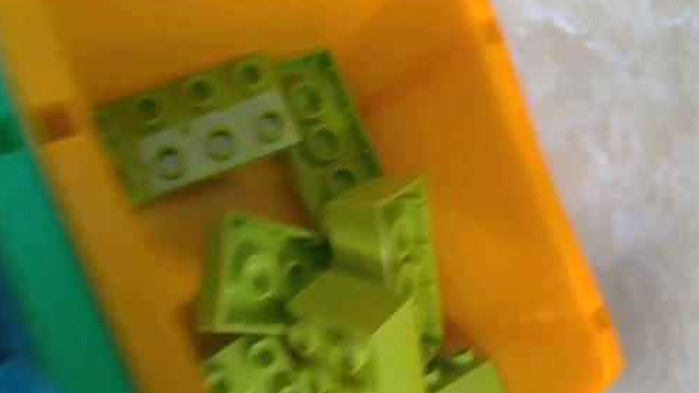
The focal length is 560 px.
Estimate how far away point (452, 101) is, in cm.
16.8
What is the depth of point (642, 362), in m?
0.283
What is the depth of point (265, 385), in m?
0.168
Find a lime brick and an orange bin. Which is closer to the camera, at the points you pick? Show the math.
Lime brick: at (352, 335), depth ≈ 15.2 cm
Orange bin: at (100, 17), depth ≈ 11.8 cm
Depths: 11.8 < 15.2
Closer: orange bin
